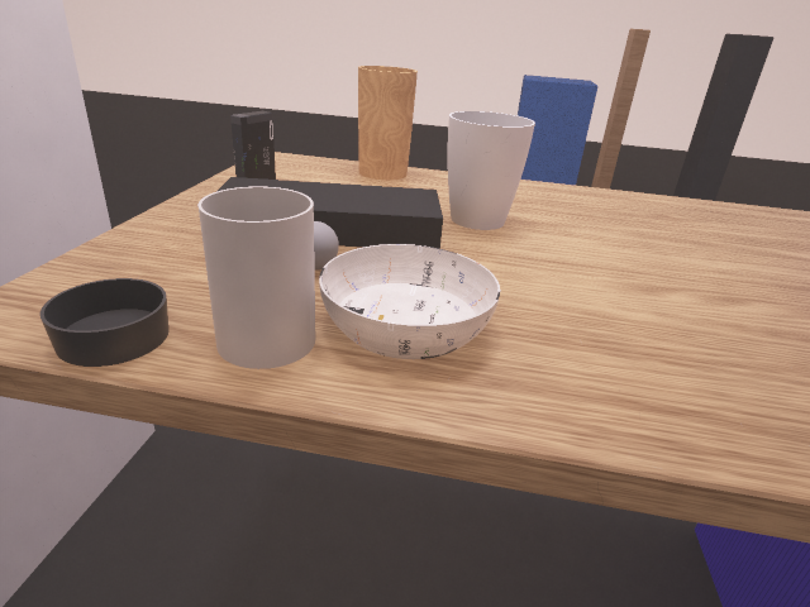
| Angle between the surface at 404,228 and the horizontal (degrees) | 90 |
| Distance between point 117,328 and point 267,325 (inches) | 3.6 |
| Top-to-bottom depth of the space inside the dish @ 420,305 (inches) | 1.2 |
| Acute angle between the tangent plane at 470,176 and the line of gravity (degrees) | 7 |
